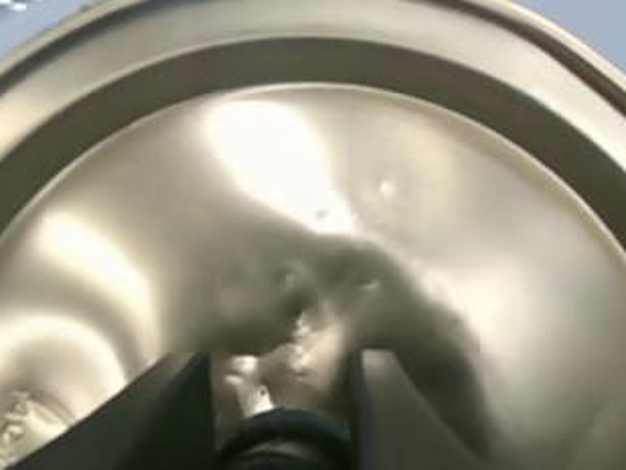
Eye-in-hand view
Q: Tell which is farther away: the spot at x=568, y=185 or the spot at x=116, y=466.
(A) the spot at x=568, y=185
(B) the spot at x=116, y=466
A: (A)
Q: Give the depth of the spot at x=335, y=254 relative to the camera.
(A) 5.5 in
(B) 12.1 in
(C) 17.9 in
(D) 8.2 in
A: (A)
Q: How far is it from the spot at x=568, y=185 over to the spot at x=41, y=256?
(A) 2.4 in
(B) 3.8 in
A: (B)
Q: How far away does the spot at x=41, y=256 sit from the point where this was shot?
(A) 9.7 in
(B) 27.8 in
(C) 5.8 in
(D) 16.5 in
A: (C)
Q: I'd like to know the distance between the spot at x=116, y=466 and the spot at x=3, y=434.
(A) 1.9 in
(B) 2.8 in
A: (B)
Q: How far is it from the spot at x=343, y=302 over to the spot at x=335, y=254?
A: 0.3 in.
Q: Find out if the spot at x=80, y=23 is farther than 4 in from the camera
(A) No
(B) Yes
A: (B)
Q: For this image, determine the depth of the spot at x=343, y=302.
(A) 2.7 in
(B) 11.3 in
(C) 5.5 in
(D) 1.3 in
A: (C)
